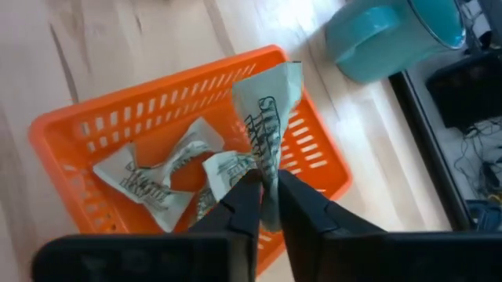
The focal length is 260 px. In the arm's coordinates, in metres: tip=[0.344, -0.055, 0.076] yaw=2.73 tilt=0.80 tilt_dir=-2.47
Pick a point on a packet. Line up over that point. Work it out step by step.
Packet: pixel (269, 168)
Spot straight below the gripper: (215, 199)
Offset right in the picture ≈ -0.008 m (measured in the arm's xy plane; from this camera angle, the point appears right of the landing spot)
Offset up in the picture ≈ 0.003 m
Picture right, in the arm's axes = (cos(yaw), sin(yaw)) = (cos(2.73), sin(2.73)) = (-0.916, 0.400)
Picture up, in the arm's axes = (-sin(yaw), cos(yaw)) = (-0.400, -0.916)
Move = offset right × picture right + offset up × picture up = -0.008 × (-0.916, 0.400) + 0.003 × (-0.400, -0.916) = (0.006, -0.006) m
Target = tip + move = (0.344, -0.055) + (0.006, -0.006) = (0.350, -0.061) m
Length of the move = √(0.006² + (-0.006)²) = 0.008 m
Lined up already (within 0.02 m)? 0.008 < 0.02, so yes
